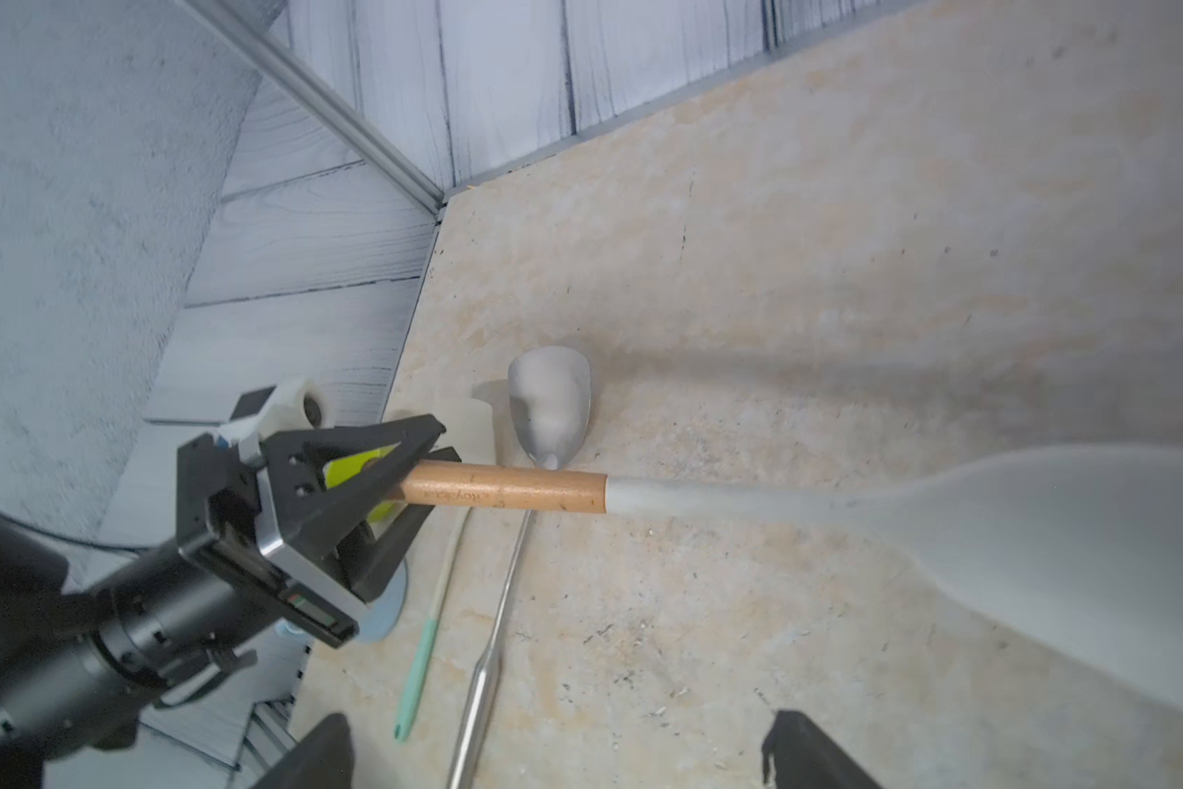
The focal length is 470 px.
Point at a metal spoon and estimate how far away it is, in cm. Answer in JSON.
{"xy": [548, 375], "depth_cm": 42.8}
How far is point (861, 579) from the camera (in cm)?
27.5
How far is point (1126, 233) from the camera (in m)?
0.248
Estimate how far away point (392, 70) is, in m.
0.557
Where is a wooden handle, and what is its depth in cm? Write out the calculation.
Pixel: (444, 484)
Endpoints: (403, 481), (605, 491)
Span in pixels = √((605 − 403)² + (491 − 481)²) = 202 px
True span ≈ 9.2 cm
Distance from the camera = focal length × true span / span in pixels = 470 × 9.2 / 202 = 21.4 cm
